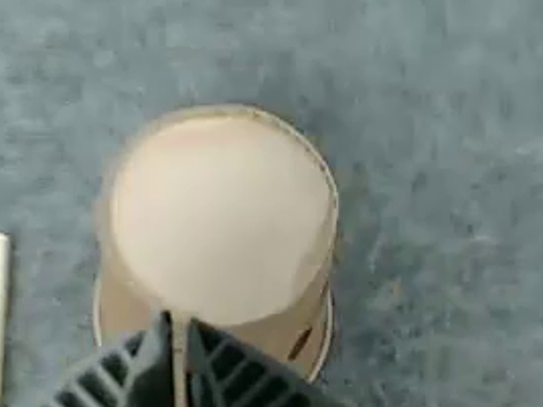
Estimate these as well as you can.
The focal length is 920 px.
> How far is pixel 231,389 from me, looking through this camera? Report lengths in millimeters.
116 millimeters.
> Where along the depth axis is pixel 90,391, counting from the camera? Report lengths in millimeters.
113 millimeters.
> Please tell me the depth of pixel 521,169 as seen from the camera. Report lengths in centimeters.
33.1 centimeters.
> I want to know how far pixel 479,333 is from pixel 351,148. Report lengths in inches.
3.1 inches.
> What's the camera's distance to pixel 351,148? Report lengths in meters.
0.331 meters.
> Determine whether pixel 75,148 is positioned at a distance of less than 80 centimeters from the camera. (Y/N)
Y.
